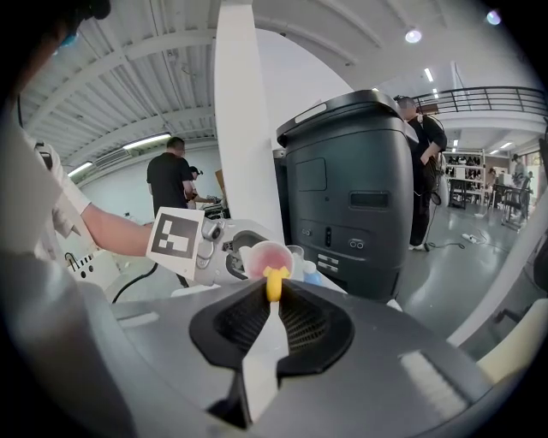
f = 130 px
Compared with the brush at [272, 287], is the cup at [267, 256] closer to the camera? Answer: No.
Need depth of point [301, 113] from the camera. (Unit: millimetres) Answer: 373mm.
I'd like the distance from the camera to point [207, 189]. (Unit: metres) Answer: 3.075m.
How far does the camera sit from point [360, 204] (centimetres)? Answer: 37.5cm.
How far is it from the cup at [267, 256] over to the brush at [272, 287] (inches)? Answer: 4.7in.
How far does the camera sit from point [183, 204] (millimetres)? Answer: 1092mm.
